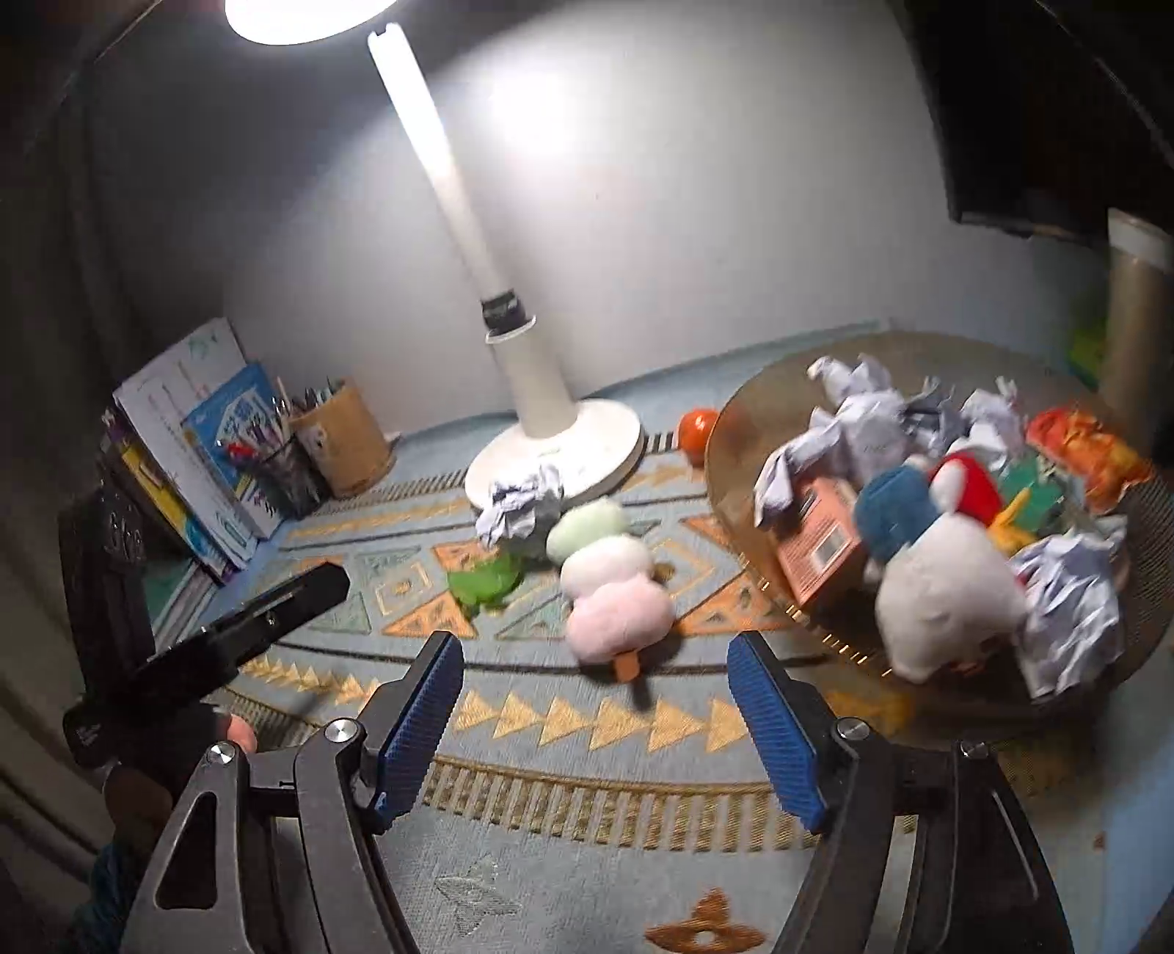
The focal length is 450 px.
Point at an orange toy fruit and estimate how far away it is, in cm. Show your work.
Pixel: (695, 428)
Edges: (686, 461), (701, 407)
Size in the image = √((701 - 686)² + (461 - 407)²) = 56 px
Real size ≈ 4.1 cm
Depth = focal length × real size / size in the image = 450 × 4.1 / 56 = 32.9 cm
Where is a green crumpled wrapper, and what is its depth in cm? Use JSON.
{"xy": [485, 580], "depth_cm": 28.3}
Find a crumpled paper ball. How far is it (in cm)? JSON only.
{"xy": [518, 507], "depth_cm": 27.1}
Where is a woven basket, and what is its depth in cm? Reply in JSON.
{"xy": [764, 412], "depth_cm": 24.6}
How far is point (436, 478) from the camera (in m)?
0.45
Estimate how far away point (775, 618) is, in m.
0.21
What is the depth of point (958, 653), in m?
0.11
